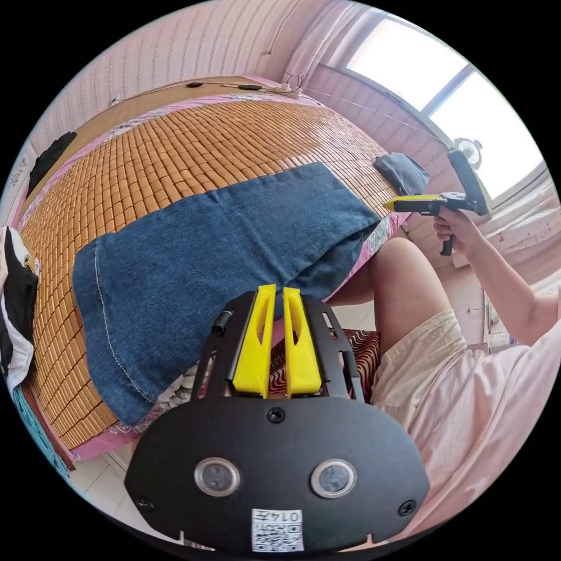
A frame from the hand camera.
point (175, 165) range from camera (centimeters): 33
farther object (point (410, 333) | point (335, 166)): point (335, 166)
nearest to cam (point (382, 377)|point (158, 292)): point (158, 292)
point (144, 272) distance from viewpoint (centimeters): 22
